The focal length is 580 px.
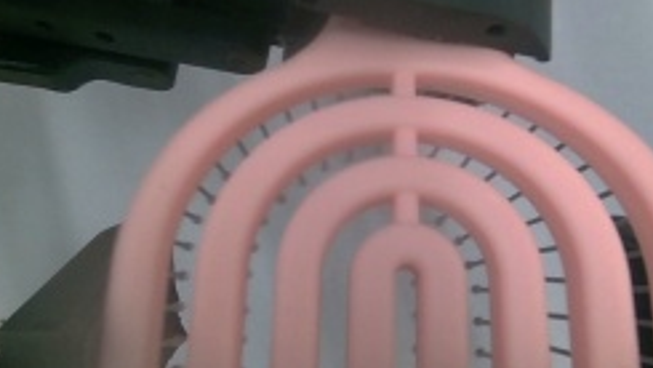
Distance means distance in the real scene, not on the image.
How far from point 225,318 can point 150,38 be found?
0.057 m

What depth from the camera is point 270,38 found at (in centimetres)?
10.4

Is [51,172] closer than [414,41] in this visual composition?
No

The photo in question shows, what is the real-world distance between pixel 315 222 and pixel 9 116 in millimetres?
170

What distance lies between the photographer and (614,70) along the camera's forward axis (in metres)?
0.167

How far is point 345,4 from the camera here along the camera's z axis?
7.2 cm

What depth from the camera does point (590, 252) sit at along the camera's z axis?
65 millimetres

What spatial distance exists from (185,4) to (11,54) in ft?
0.118

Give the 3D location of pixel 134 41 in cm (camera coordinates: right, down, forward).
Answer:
(-3.4, -2.5, 10.4)

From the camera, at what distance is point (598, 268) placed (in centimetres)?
6.5

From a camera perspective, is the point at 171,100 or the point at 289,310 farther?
the point at 171,100

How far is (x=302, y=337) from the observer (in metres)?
0.066

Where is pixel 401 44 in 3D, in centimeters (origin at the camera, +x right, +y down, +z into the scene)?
(1.0, -1.9, 7.8)

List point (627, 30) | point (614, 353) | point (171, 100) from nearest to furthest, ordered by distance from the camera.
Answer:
point (614, 353) < point (627, 30) < point (171, 100)

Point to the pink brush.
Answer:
(409, 292)

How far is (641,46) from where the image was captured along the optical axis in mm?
167

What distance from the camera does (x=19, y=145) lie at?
0.197m

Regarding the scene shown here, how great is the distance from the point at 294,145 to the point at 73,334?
0.111 ft
